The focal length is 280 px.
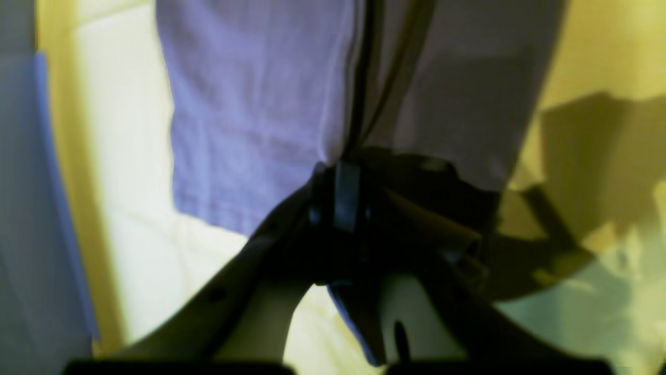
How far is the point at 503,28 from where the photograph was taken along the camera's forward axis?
11.9cm

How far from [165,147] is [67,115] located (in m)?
0.23

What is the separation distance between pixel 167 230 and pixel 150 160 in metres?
0.08

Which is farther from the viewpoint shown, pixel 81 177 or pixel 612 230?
pixel 81 177

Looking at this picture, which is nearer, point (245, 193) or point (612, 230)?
point (612, 230)

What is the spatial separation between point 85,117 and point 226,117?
274 mm

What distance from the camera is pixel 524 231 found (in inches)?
5.41

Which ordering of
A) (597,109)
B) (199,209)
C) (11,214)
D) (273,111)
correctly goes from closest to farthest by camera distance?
(597,109), (273,111), (199,209), (11,214)

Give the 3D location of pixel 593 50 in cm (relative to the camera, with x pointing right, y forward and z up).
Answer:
(9.8, 10.6, 5.4)

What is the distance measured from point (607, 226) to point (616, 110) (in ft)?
0.16

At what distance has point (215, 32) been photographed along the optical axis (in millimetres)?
207

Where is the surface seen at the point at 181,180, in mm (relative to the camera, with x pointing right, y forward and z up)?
(-153, 275, 10)

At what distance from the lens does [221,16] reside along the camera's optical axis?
0.656 ft

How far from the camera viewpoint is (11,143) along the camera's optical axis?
380 millimetres

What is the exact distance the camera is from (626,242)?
0.12 m

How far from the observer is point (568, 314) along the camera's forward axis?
0.14 metres

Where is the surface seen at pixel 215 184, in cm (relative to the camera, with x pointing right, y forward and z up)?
(-10.8, 24.8, 0.5)

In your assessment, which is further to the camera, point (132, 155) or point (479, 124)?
point (132, 155)

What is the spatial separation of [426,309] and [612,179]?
111 millimetres

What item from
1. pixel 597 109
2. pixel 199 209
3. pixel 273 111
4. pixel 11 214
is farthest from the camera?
pixel 11 214

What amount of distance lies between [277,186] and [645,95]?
0.20m

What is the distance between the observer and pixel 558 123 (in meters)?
0.12

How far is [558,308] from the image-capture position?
139mm
